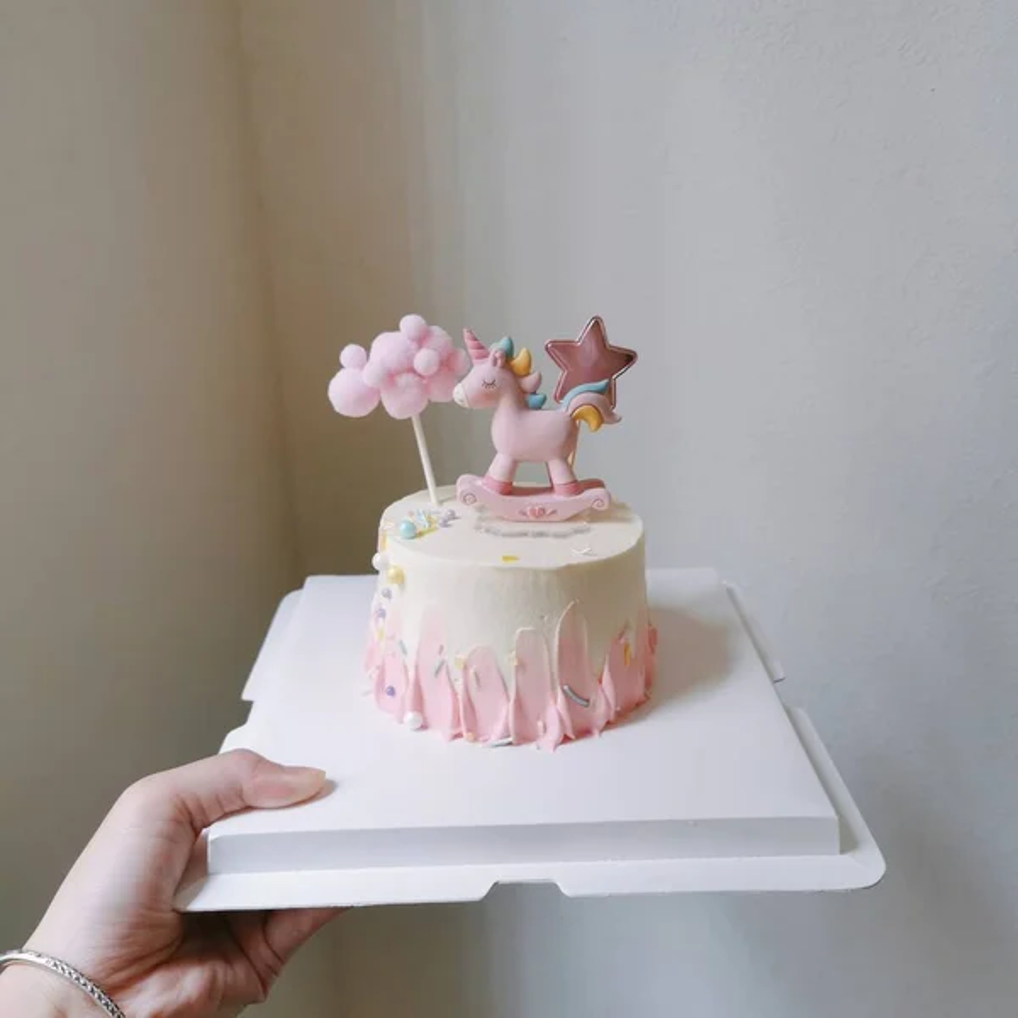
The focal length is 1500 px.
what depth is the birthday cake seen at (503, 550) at 0.579 m
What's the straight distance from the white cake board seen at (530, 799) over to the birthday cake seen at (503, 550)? 0.099 m
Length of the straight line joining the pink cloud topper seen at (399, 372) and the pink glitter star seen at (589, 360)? 0.078 m
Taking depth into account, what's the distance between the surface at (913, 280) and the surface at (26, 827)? 0.449 m
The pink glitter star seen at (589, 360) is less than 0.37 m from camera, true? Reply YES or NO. NO
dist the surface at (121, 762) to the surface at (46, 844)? 0.066 m
